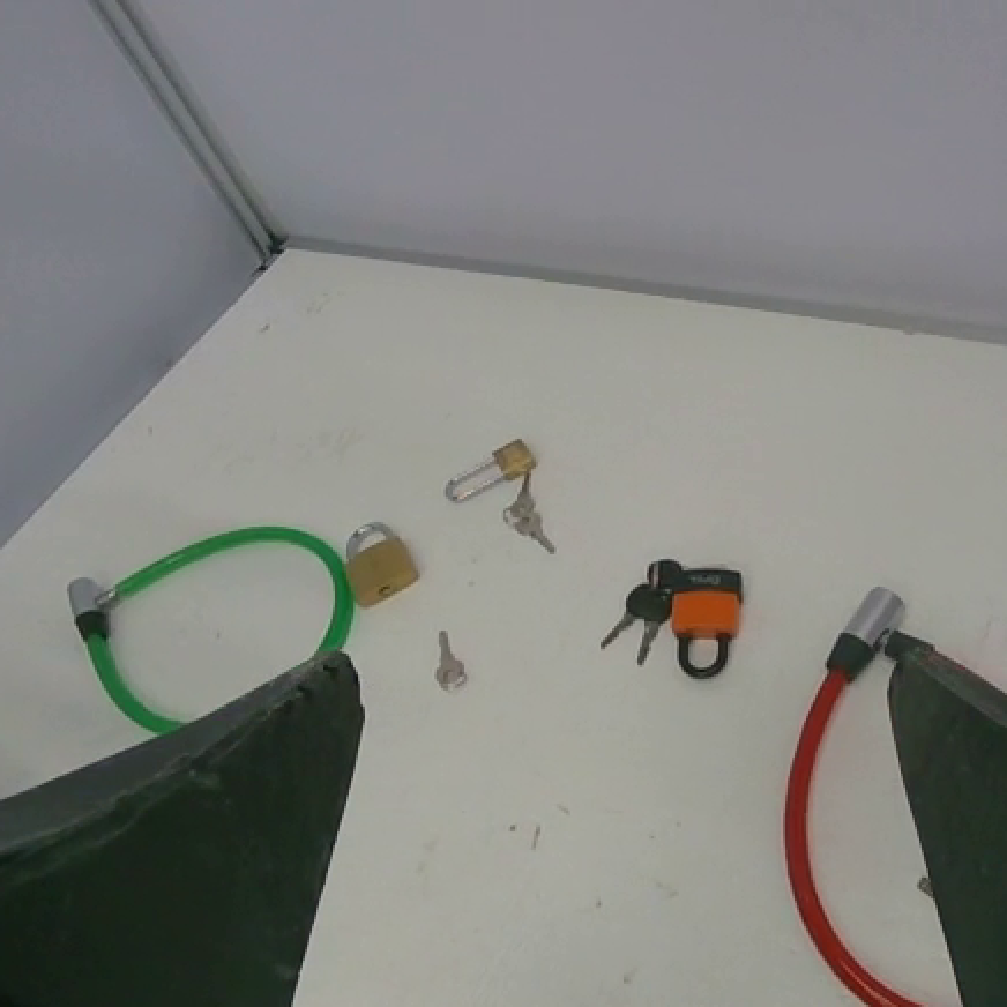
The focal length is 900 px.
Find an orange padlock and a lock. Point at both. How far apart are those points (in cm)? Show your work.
Orange padlock: pixel (707, 594), depth: about 58.0 cm
Lock: pixel (379, 560), depth: about 67.1 cm
Gap across the image: about 23.8 cm
Depth gap = 67.1 - 58.0 = 9.1 cm
Total distance = sqrt(gap across the image^2 + depth gap^2) = sqrt(23.8^2 + 9.1^2) = 25.5 cm
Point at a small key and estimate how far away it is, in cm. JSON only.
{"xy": [645, 606], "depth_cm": 60.2}
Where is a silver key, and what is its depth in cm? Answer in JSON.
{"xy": [451, 675], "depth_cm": 61.3}
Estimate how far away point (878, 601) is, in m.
0.549
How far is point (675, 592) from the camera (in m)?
0.590
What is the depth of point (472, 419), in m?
0.760
